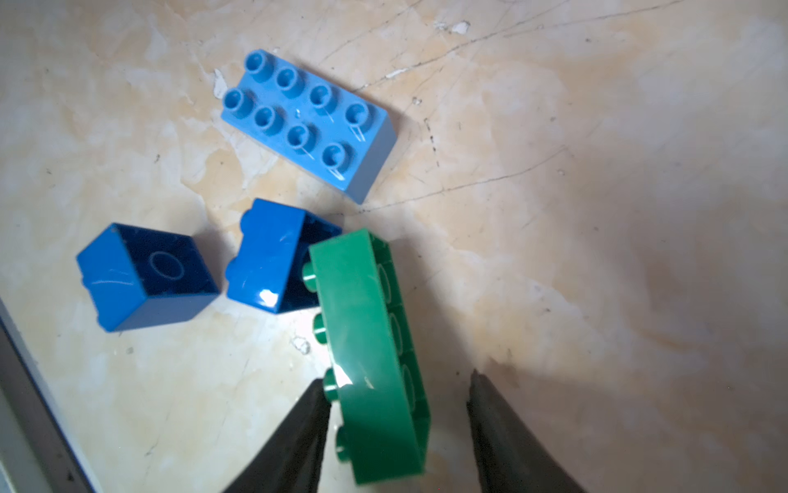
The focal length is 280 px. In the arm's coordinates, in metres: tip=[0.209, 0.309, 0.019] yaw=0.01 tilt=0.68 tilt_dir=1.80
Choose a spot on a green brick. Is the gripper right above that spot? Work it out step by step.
Green brick: pixel (370, 354)
Going straight down, the gripper lands at: (398, 399)
Error right in the picture ~ -0.005 m
Error up in the picture ~ 0.017 m
Picture right, in the arm's axes = (cos(yaw), sin(yaw)) = (cos(0.01), sin(0.01)) = (1.000, 0.010)
Picture up, in the arm's axes = (-sin(yaw), cos(yaw)) = (-0.010, 1.000)
Move = error right * picture right + error up * picture up = -0.005 * (1.000, 0.010) + 0.017 * (-0.010, 1.000) = (-0.005, 0.017) m
Target = tip + move = (0.209, 0.309) + (-0.005, 0.017) = (0.204, 0.326) m
Length of the move = sqrt((-0.005)**2 + 0.017**2) = 0.018 m
Lined up (within 0.02 m)? 0.018 < 0.02, so yes
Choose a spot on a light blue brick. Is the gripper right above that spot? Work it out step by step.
Light blue brick: pixel (307, 121)
Going straight down, the gripper lands at: (398, 399)
Error right in the picture ~ -0.035 m
Error up in the picture ~ 0.094 m
Picture right, in the arm's axes = (cos(yaw), sin(yaw)) = (cos(0.01), sin(0.01)) = (1.000, 0.010)
Picture up, in the arm's axes = (-sin(yaw), cos(yaw)) = (-0.010, 1.000)
Move = error right * picture right + error up * picture up = -0.035 * (1.000, 0.010) + 0.094 * (-0.010, 1.000) = (-0.036, 0.094) m
Target = tip + move = (0.209, 0.309) + (-0.036, 0.094) = (0.173, 0.403) m
Length of the move = sqrt((-0.036)**2 + 0.094**2) = 0.101 m
Lined up (within 0.02 m)? 0.101 >= 0.02, so no
